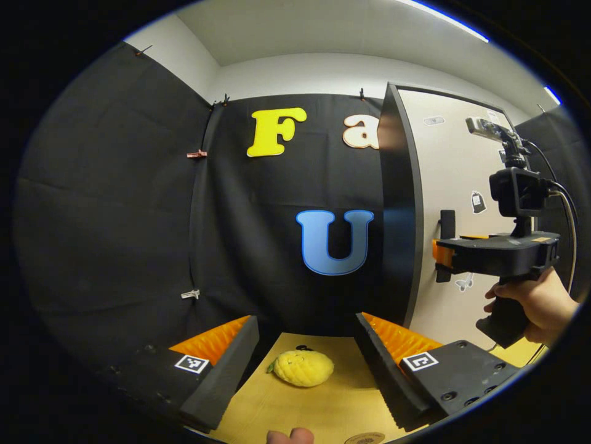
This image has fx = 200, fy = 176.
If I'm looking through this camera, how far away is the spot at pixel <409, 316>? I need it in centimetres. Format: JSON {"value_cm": 31.6}
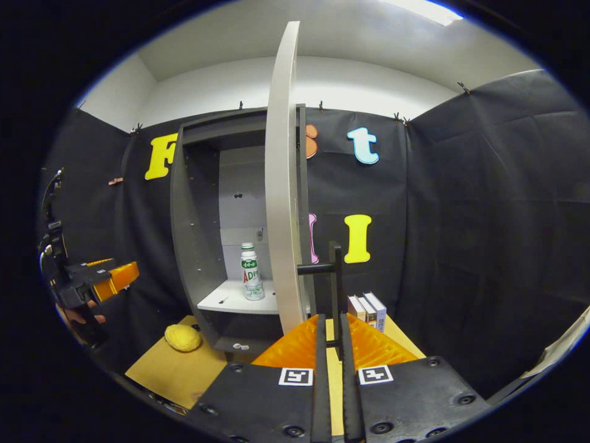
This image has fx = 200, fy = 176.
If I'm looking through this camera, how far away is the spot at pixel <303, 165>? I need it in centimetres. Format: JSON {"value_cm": 43.7}
